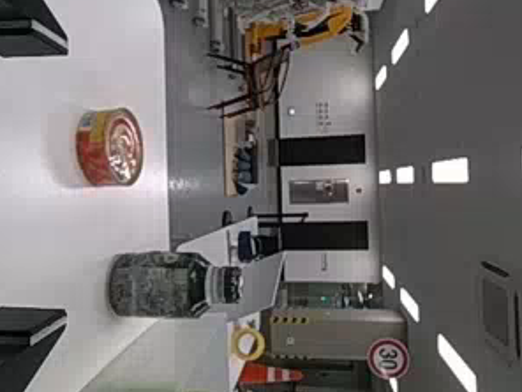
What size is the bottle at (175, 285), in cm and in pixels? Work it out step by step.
Actual span ≈ 13.3 cm
Edge pixels: (110, 285), (240, 285)
Span in pixels = 240 − 110 = 130 px
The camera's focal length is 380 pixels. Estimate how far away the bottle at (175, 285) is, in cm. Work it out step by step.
Depth = focal length × actual span ÷ span in pixels = 380 × 13.3 ÷ 130 = 38.9 cm
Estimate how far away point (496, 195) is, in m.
3.561
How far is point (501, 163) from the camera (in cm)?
346.4
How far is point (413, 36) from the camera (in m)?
5.970
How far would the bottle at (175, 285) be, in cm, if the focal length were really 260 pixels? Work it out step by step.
Depth = focal length × actual span ÷ span in pixels = 260 × 13.3 ÷ 130 = 26.6 cm
